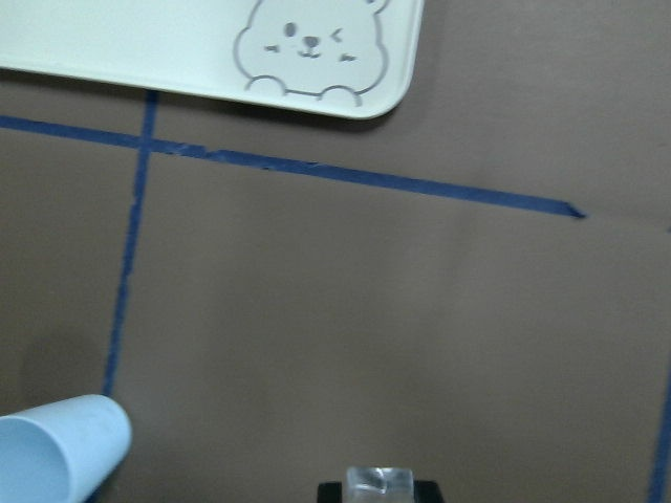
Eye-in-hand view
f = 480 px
How far away does point (61,394) sit from the point where this was shot? (in mm) Leave out the unit.
Answer: 382
Of the two, point (47,304) and point (626,111), which is closest to the camera?
Answer: point (626,111)
Taking depth into account, what's the distance between point (154,228) and point (47,304)? (in mm) Leave out the unit.
Answer: 108
Camera-to-point (21,70) range? (in mm) Leave out the unit.
Answer: 385
Report the point-to-point distance between point (626,111) and point (126,135). (in mm) Leave out the unit.
Answer: 361
